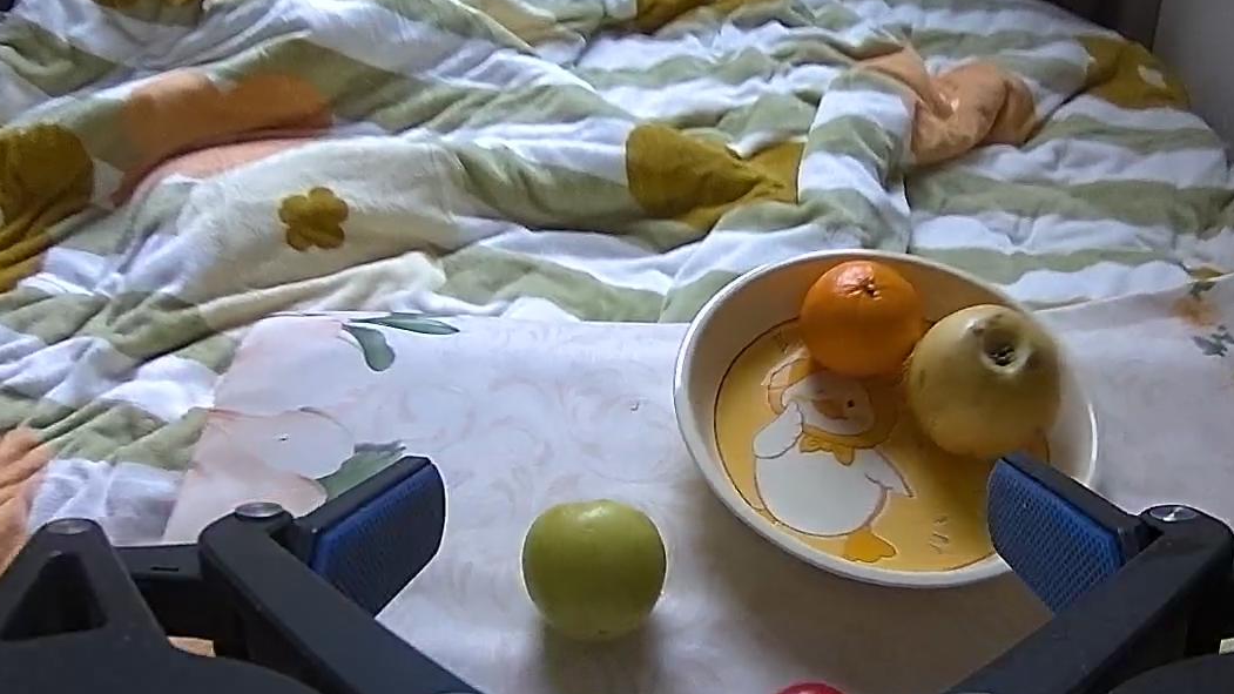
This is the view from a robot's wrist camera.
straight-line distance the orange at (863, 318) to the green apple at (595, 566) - 17 cm
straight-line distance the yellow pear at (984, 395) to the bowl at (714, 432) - 12 cm
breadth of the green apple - 5 cm
